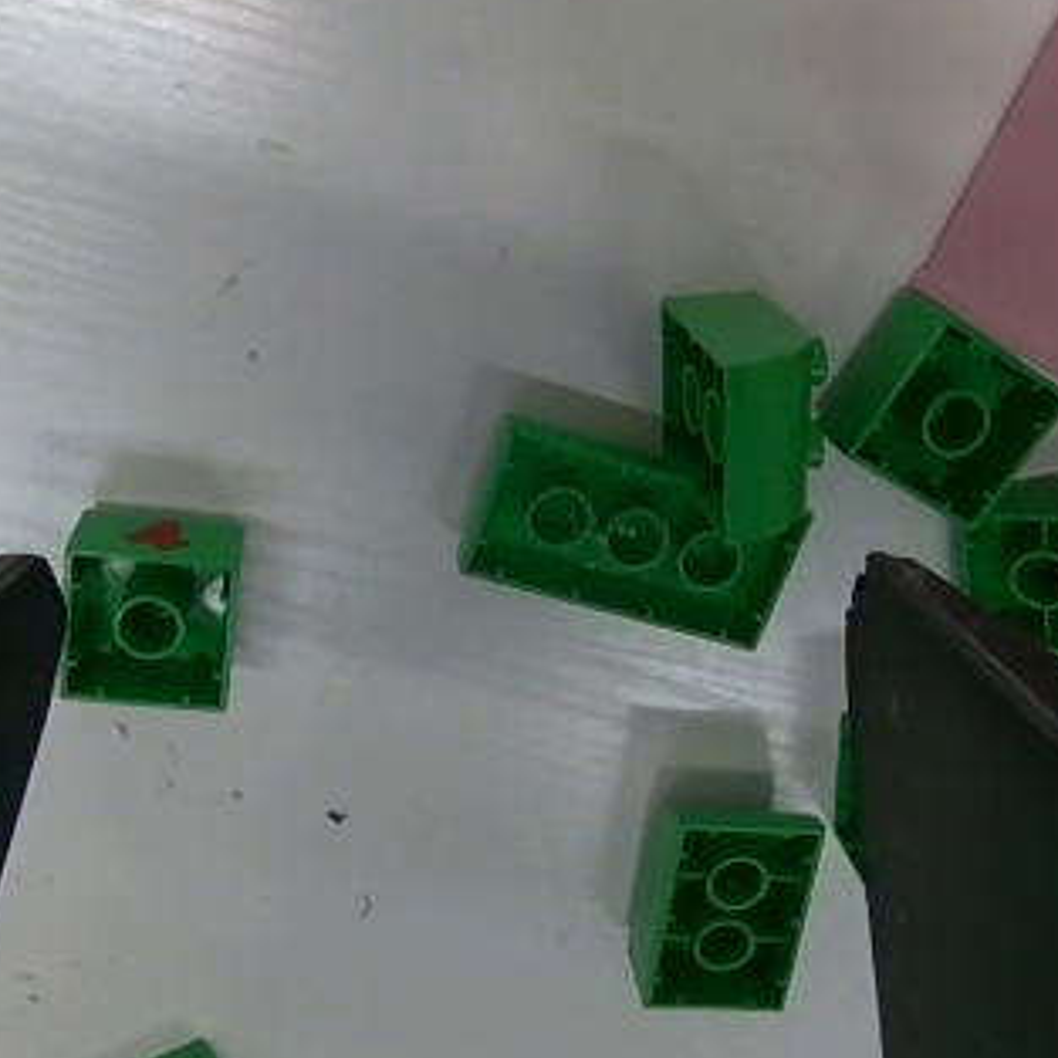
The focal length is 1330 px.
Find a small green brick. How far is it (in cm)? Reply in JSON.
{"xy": [725, 877], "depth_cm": 28.1}
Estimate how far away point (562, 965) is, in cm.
30.5
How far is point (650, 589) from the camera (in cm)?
26.5
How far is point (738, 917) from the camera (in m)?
0.280
